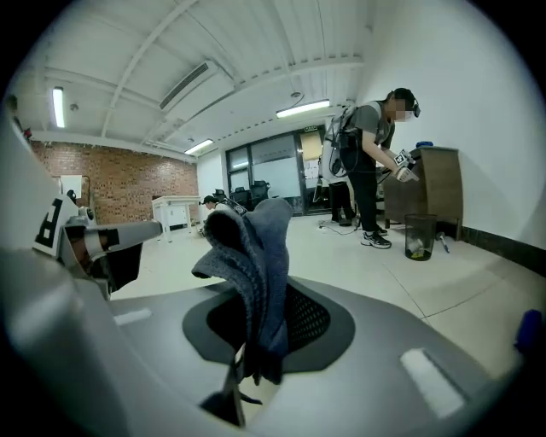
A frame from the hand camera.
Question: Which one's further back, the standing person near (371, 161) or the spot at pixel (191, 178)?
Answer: The spot at pixel (191, 178).

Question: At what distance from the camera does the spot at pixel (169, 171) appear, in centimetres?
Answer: 343.3 centimetres.

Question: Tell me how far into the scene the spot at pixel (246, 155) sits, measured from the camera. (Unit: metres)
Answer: 3.945 metres.

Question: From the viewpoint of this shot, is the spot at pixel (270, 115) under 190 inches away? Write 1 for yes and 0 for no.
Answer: 1

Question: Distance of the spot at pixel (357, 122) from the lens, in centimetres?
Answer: 76.1 centimetres.

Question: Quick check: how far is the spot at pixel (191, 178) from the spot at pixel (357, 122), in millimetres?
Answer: 5079 millimetres.

